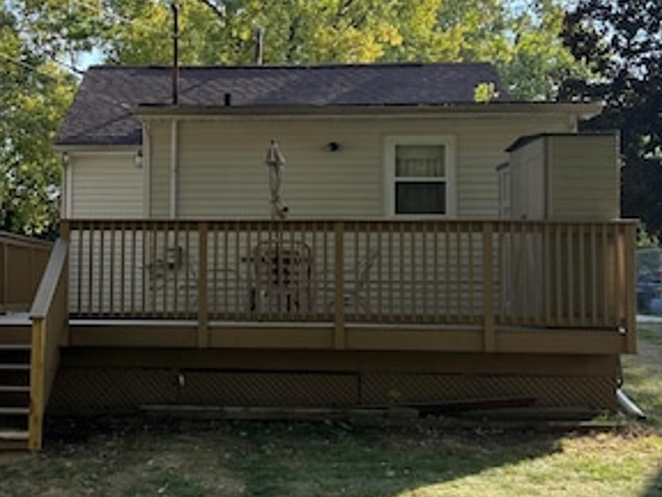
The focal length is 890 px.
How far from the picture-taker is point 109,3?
90.3ft

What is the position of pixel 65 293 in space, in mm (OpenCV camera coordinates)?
(-2444, 417, 7978)

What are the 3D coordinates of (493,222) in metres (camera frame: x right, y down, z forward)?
(1.37, -0.24, 8.13)

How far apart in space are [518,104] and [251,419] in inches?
181

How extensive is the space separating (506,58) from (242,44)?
17070 mm

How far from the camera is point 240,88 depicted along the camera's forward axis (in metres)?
13.1

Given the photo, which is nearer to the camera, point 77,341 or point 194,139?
point 77,341

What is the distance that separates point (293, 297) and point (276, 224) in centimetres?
108

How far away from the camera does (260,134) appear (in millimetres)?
10739

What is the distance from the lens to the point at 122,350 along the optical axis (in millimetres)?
8257

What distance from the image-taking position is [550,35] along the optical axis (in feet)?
27.5

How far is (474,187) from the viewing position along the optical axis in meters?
10.8

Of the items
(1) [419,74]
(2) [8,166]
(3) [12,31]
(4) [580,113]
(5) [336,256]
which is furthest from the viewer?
(2) [8,166]

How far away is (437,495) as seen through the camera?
626 centimetres

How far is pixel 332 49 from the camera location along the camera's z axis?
85.1ft

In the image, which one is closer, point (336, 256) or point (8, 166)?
point (336, 256)

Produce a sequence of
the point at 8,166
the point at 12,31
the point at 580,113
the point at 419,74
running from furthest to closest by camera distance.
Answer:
the point at 8,166 → the point at 12,31 → the point at 419,74 → the point at 580,113

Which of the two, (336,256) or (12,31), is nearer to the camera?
(336,256)

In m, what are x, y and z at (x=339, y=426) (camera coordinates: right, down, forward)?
(0.05, 1.62, 8.29)

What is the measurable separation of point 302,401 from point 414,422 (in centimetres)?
104

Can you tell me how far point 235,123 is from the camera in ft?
34.6

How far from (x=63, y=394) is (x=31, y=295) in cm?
413

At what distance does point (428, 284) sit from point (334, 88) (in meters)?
4.60
